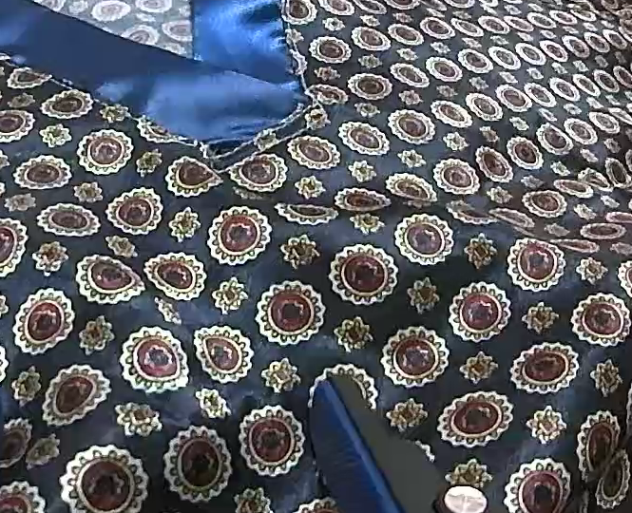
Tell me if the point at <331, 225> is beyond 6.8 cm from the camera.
yes

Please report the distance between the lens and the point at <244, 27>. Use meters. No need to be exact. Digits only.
0.20

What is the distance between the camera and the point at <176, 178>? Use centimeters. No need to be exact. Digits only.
16

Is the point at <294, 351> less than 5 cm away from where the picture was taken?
no

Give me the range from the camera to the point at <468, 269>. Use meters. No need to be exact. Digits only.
0.14

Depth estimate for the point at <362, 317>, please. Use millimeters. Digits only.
136

